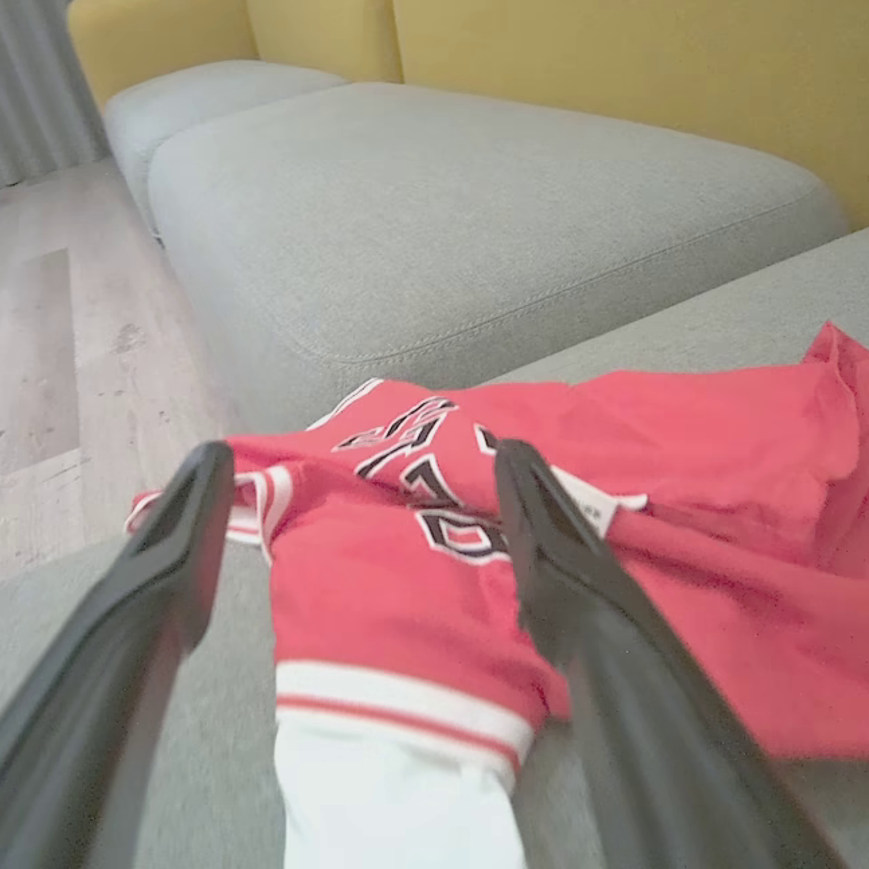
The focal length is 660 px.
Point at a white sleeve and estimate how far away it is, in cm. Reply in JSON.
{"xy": [391, 801], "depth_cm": 17.0}
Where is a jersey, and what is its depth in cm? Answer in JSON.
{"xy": [779, 574], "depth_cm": 18.2}
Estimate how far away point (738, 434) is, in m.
0.247
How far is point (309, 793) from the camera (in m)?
0.181
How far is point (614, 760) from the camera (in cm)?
6.7
